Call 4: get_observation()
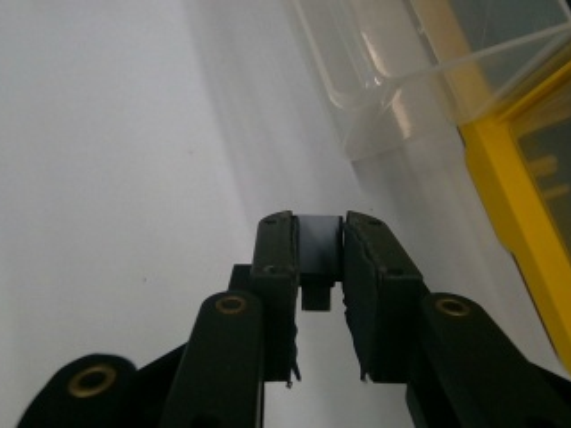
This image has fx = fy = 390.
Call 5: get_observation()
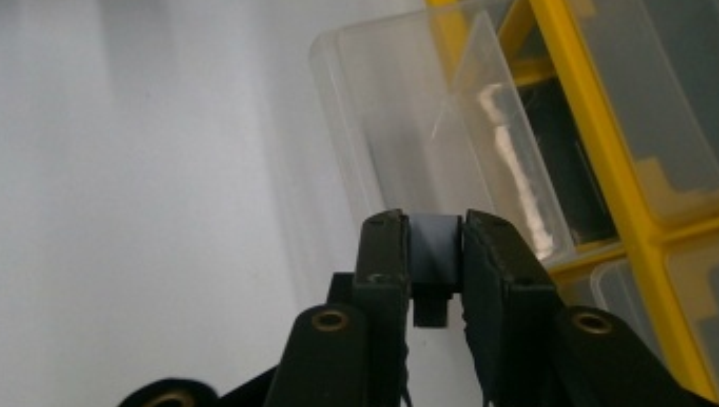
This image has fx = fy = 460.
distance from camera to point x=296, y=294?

26.5 centimetres

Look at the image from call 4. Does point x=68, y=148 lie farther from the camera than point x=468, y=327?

yes

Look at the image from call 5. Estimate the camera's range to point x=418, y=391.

25.3 centimetres

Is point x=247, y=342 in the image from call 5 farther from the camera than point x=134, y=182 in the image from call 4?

yes

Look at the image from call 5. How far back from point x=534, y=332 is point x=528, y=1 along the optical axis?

13.1 centimetres

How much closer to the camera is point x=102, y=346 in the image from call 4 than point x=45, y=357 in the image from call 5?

6.1 centimetres

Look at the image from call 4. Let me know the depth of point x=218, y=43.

22.8 centimetres

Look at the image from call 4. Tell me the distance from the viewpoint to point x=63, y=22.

22.8 centimetres

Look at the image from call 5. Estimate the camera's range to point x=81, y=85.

29.6 centimetres

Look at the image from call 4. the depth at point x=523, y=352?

20.0 centimetres

